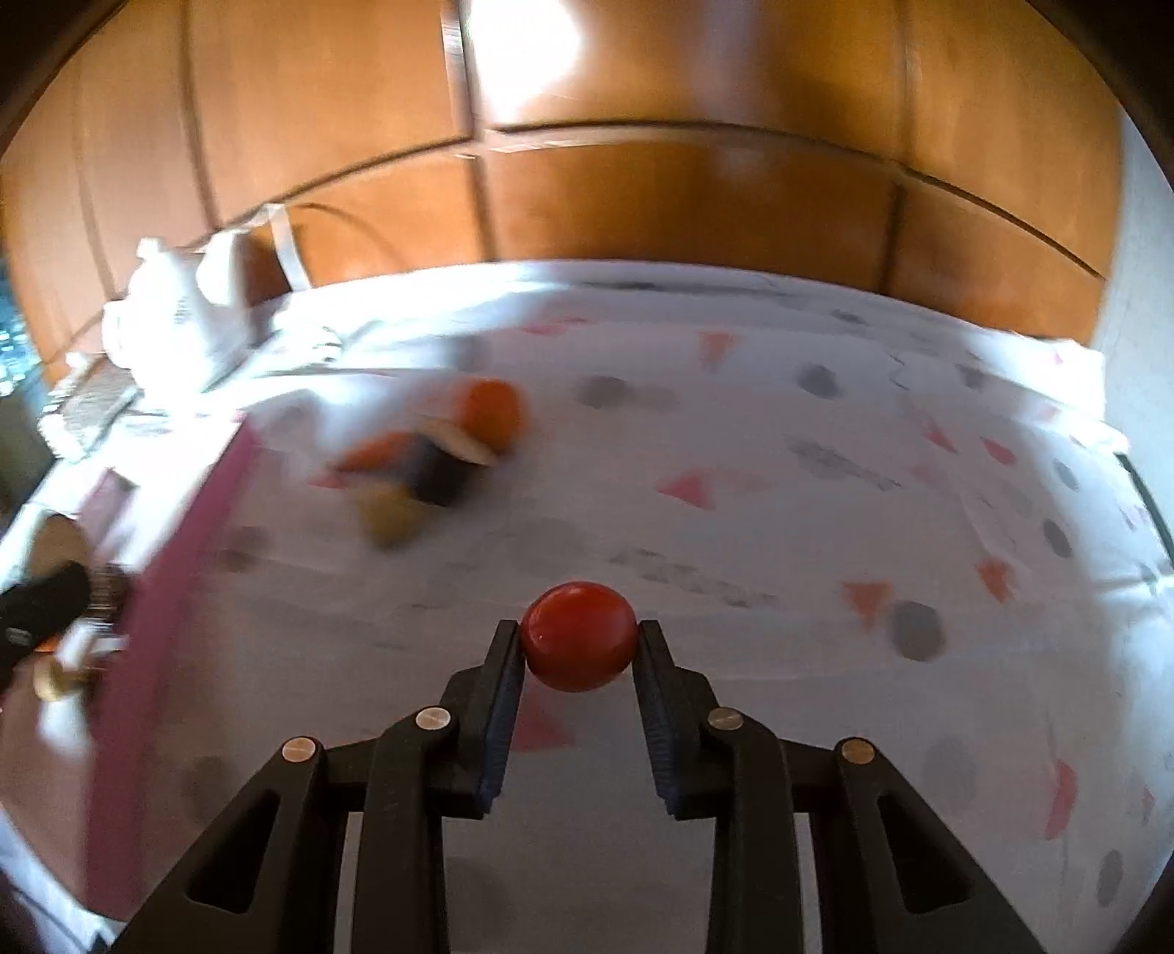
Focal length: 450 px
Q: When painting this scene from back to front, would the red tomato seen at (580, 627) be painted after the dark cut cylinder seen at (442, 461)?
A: yes
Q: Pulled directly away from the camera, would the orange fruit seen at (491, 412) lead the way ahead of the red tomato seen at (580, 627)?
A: yes
